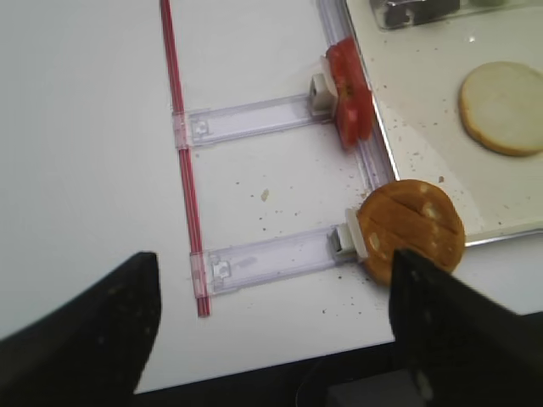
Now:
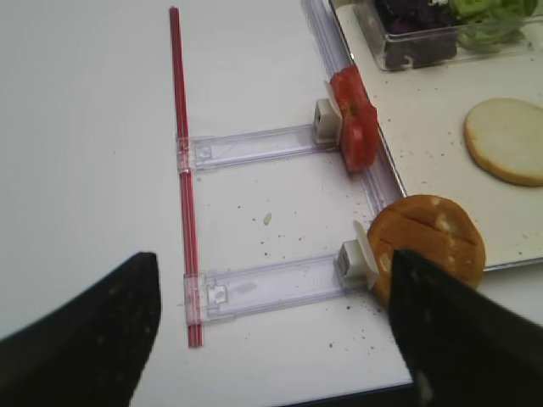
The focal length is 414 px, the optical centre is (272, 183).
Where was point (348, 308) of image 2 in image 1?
[339, 278]
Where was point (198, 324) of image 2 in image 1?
[205, 297]
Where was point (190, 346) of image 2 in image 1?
[199, 316]
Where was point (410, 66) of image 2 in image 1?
[410, 23]
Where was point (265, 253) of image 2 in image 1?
[264, 229]
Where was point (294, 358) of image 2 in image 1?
[292, 324]
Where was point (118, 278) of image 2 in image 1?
on the gripper
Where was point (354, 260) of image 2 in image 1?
[345, 245]
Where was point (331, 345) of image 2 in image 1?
[324, 311]
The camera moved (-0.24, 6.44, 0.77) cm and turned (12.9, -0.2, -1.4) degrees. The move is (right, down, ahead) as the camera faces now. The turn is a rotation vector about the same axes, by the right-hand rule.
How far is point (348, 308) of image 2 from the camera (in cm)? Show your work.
Match in image 1: (339, 278)
Lens distortion: small
Corrected for the turn = (339, 278) rotated by (-12.9, 0.2, 1.4) degrees = (342, 385)
Shift in y = 385 − 308 = 77 px
Pixels from centre = 385 − 183 = 202 px
Depth = (focal length × move down − pixels from centre × move ahead) / shift = (414 × 6.44 − 202 × 0.77) / 77 = (2666.16 − 155.54) / 77 = 2510.62 / 77 = 32.6 cm
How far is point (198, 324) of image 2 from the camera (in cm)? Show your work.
Match in image 1: (205, 297)
Lens distortion: small
Corrected for the turn = (205, 297) rotated by (-12.9, 0.2, 1.4) degrees = (196, 404)
Shift in y = 404 − 324 = 80 px
Pixels from centre = 404 − 183 = 221 px
Depth = (focal length × move down − pixels from centre × move ahead) / shift = (414 × 6.44 − 221 × 0.77) / 80 = (2666.16 − 170.17) / 80 = 2495.99 / 80 = 31.2 cm
